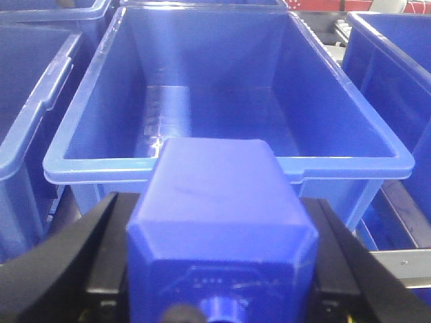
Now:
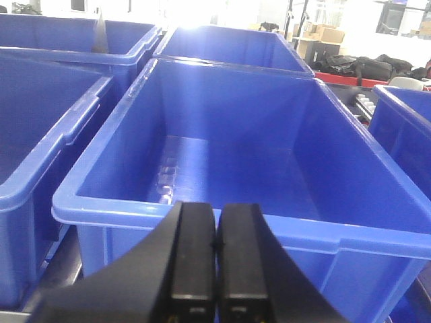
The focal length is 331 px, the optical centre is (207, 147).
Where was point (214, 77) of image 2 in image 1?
[187, 21]
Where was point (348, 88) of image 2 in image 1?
[327, 14]
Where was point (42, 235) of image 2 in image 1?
[41, 196]
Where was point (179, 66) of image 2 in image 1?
[149, 12]
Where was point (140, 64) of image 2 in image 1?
[108, 15]
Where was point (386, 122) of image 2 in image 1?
[359, 50]
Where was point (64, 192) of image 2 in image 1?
[53, 157]
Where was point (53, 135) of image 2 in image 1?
[32, 103]
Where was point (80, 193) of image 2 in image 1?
[67, 156]
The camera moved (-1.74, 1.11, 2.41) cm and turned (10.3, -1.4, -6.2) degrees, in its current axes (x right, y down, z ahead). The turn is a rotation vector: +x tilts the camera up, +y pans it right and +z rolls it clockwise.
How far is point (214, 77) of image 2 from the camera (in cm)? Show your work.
Match in image 1: (187, 21)
Lens distortion: small
With the camera's turn undone = (187, 21) rotated by (-10.3, 1.4, 6.2) degrees = (206, 84)
Parallax in x = 206 - 214 = -8 px, too small to triangulate
Estimated depth ≈ 68.5 cm
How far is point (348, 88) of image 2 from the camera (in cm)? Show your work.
Match in image 1: (327, 14)
Lens distortion: small
With the camera's turn undone = (327, 14) rotated by (-10.3, 1.4, 6.2) degrees = (340, 91)
Parallax in x = 340 - 348 = -8 px, too small to triangulate
Estimated depth ≈ 119.9 cm
